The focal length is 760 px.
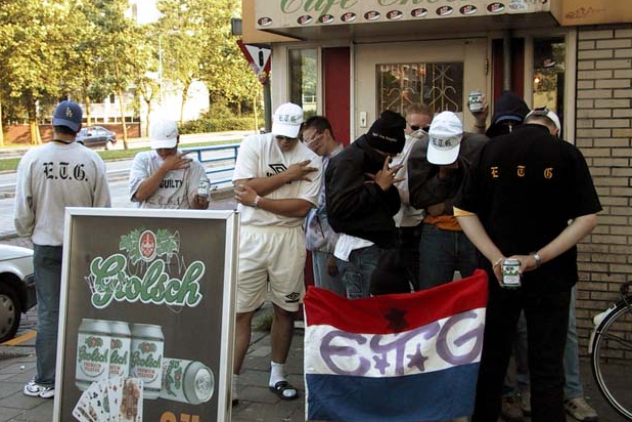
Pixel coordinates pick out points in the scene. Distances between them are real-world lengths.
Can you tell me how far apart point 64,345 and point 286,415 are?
1.67 metres

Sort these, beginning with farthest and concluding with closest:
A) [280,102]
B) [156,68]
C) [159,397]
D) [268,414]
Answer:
[156,68] > [280,102] > [268,414] > [159,397]

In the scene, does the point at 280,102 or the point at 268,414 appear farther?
the point at 280,102

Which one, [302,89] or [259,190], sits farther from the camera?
[302,89]

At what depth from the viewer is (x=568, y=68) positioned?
584 centimetres

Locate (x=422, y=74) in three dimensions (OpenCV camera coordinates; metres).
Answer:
(0.92, -1.18, 6.55)

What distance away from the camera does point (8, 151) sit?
138 feet

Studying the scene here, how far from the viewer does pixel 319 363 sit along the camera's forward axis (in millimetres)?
3566

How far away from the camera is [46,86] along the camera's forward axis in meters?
43.6

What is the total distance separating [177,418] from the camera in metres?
3.46

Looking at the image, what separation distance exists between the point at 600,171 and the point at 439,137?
2151 mm

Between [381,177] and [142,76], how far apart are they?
43729 millimetres

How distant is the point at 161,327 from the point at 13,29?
41.9m

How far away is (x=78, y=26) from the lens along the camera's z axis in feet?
139

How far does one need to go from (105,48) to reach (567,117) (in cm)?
4012

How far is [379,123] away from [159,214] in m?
1.41

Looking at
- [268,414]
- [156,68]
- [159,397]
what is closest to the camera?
[159,397]

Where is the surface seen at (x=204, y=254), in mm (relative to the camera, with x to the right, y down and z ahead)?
(-520, 202, 3495)

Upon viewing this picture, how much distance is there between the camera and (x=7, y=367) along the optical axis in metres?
6.28

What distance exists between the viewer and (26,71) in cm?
4191

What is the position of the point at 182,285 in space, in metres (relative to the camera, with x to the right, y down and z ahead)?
(-0.62, 0.35, 3.52)

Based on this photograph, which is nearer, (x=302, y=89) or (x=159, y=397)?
(x=159, y=397)

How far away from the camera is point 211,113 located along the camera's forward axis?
6564cm
